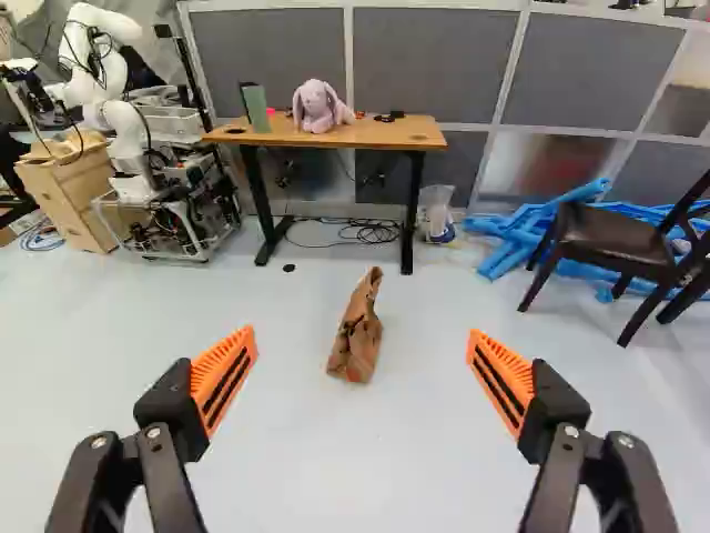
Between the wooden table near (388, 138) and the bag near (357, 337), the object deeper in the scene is the wooden table.
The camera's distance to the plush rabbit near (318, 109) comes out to 4 feet.
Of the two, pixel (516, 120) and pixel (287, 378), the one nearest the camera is pixel (287, 378).
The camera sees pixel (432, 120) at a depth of 5 feet.
